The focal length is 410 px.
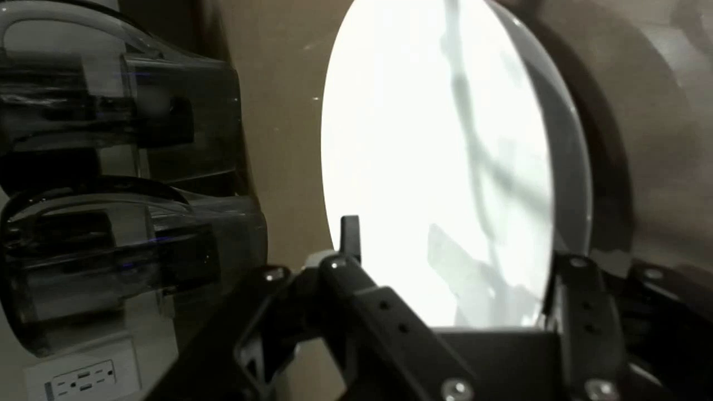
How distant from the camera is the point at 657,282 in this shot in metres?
0.112

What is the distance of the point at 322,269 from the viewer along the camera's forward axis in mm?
122

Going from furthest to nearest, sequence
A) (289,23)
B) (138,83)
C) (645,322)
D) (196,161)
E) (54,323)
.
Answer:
(196,161) → (138,83) → (54,323) → (289,23) → (645,322)

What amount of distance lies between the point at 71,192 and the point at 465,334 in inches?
16.58

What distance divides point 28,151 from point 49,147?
0.73 inches

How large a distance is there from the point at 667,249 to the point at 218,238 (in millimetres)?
438

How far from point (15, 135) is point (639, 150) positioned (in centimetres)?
53.8

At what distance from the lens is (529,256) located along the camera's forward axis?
14.0 centimetres

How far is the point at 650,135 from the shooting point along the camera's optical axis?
13.9cm

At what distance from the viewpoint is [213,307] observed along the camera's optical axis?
0.531 metres

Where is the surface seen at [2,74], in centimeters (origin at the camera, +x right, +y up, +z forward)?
(-35.1, 12.5, 40.3)

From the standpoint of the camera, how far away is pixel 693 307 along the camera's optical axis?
0.102 metres

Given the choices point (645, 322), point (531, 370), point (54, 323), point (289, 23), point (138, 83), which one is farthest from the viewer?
point (138, 83)

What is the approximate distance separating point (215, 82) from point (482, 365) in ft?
1.654

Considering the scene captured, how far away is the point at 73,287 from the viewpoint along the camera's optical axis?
0.416 meters

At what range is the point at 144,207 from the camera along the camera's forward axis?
0.439m

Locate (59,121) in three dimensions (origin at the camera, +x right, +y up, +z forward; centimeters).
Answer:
(-32.3, 8.6, 44.1)

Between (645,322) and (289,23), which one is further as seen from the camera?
(289,23)

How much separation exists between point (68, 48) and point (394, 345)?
501mm

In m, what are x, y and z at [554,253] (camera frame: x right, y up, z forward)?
(0.062, -0.016, 0.130)

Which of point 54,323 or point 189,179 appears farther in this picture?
point 189,179

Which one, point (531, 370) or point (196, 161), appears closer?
point (531, 370)

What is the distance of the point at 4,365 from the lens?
50.1 cm
